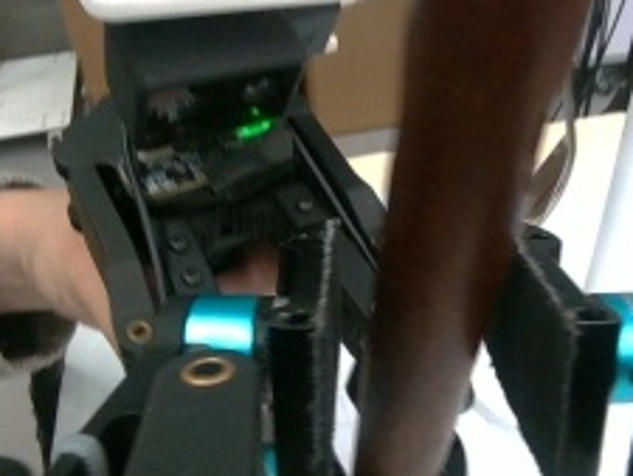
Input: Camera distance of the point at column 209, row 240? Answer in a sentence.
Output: The point at column 209, row 240 sits about 0.168m away.
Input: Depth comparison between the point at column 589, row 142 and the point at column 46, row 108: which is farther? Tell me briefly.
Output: The point at column 46, row 108, by depth.
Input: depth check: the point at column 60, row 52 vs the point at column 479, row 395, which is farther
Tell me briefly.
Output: Probably the point at column 60, row 52.
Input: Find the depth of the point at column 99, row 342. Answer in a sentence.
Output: The camera is 0.426m from the point at column 99, row 342.
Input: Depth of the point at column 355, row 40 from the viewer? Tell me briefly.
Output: Roughly 1.898m.
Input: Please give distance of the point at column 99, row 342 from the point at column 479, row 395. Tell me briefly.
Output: ~0.255m
